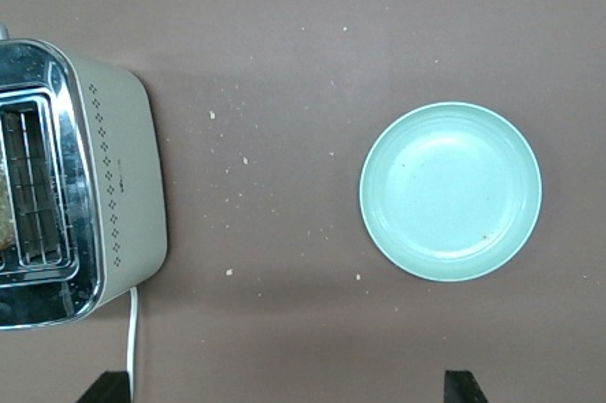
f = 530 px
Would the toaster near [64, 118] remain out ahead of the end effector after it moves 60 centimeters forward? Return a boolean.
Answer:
false
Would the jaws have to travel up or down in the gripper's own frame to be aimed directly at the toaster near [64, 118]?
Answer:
up
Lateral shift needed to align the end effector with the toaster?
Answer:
left 20.5 centimeters
